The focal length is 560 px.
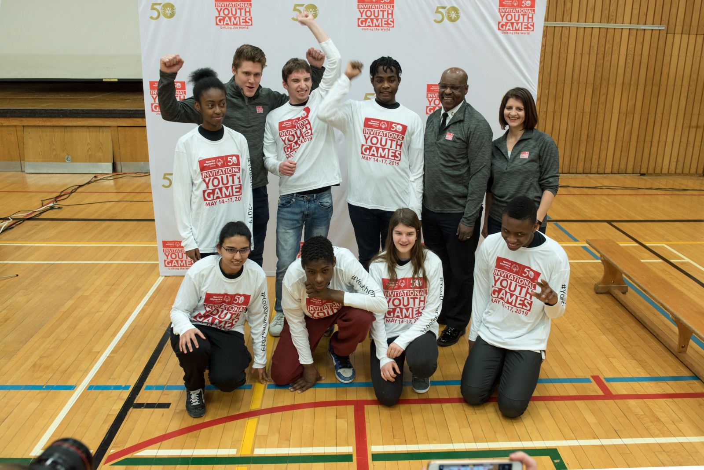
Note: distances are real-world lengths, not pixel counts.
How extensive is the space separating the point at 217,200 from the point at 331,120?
0.93 m

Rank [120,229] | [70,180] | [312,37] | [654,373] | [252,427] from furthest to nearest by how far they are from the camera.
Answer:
[70,180]
[120,229]
[312,37]
[654,373]
[252,427]

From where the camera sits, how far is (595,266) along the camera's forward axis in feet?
18.4

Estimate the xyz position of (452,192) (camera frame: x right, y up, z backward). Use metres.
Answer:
(0.67, 0.28, -3.78)

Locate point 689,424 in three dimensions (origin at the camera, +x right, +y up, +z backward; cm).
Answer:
(194, -109, -324)

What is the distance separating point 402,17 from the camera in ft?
15.8

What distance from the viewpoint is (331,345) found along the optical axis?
3717mm

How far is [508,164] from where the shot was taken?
146 inches

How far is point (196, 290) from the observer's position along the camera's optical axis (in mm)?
3307

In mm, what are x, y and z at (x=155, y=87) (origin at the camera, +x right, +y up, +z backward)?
(-1671, 1249, -4781)

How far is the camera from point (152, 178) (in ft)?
16.6

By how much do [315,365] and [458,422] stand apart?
106cm

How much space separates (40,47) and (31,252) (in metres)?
5.90

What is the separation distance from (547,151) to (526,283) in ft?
3.01

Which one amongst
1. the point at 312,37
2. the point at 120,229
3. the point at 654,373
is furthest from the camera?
the point at 120,229

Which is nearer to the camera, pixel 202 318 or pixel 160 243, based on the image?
pixel 202 318

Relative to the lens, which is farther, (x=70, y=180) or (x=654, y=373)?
(x=70, y=180)

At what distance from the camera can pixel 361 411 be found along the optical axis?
334cm

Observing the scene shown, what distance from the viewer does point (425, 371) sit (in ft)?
11.2

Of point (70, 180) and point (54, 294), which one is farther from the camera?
point (70, 180)

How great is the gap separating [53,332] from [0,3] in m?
8.13

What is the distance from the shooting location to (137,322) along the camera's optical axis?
439cm

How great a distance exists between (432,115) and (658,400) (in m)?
2.30
